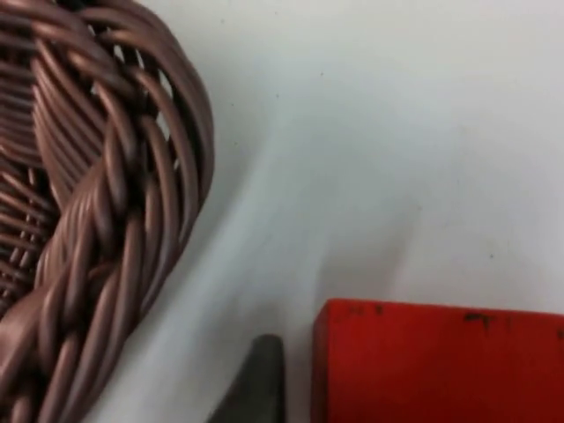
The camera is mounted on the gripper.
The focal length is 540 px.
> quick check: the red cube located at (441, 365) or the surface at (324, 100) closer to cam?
The red cube located at (441, 365).
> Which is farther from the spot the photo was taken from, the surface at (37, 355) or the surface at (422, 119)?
The surface at (422, 119).
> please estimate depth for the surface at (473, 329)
11.2 cm.
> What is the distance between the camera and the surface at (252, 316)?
16.0 cm.
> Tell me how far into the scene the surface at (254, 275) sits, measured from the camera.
16.3 cm.
